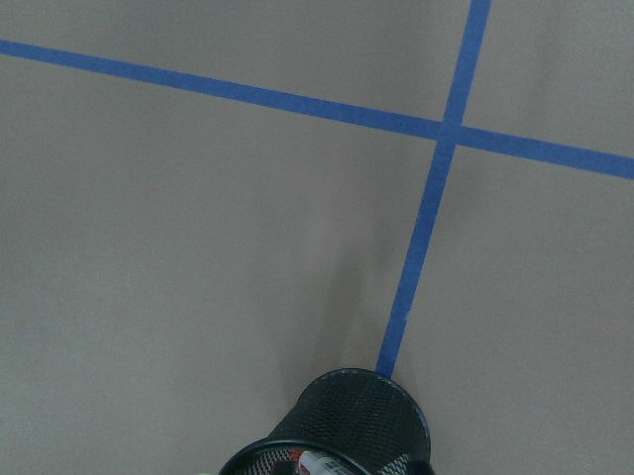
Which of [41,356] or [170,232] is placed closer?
[170,232]

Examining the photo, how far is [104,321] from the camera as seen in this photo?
1.056 ft

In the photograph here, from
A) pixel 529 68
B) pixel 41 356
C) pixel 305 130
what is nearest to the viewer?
pixel 529 68

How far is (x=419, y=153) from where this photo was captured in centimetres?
25.2

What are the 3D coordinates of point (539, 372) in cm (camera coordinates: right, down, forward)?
(11.7, 7.0, 24.1)

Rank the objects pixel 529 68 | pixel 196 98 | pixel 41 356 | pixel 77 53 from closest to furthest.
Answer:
pixel 529 68 → pixel 196 98 → pixel 77 53 → pixel 41 356

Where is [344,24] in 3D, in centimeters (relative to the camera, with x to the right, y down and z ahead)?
(1.5, -12.2, 26.0)

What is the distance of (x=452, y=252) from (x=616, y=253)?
7.8 centimetres

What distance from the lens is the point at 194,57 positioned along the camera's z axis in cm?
28.9

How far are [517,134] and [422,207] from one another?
0.199 ft

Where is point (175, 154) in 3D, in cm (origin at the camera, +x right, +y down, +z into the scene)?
(-9.1, -5.5, 29.7)

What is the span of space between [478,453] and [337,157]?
7.20 inches

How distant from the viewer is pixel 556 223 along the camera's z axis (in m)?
0.234

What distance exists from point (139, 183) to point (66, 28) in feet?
0.404

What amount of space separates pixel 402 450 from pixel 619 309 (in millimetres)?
128

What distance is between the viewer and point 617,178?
22.5cm

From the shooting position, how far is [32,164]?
0.333 metres

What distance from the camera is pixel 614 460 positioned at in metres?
0.232

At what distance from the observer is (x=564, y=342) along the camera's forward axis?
0.236 meters

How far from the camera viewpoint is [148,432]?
1.040 feet

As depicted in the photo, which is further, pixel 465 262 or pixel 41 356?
pixel 41 356

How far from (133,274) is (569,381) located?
27.0 cm

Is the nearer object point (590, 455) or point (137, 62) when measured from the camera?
point (590, 455)
